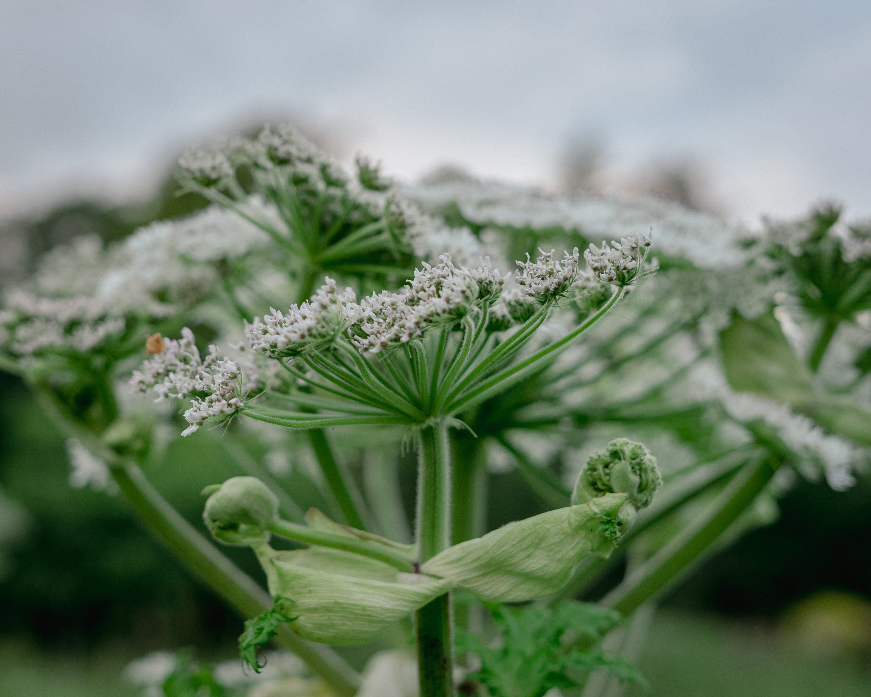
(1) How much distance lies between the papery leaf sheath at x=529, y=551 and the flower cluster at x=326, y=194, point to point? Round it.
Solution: That's roughly 22 cm.
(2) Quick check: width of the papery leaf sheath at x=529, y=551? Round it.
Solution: Roughly 3 cm.
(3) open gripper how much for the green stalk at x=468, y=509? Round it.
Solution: About 2 cm.
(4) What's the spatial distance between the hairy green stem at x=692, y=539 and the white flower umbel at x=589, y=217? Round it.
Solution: Straight line: 19 cm.
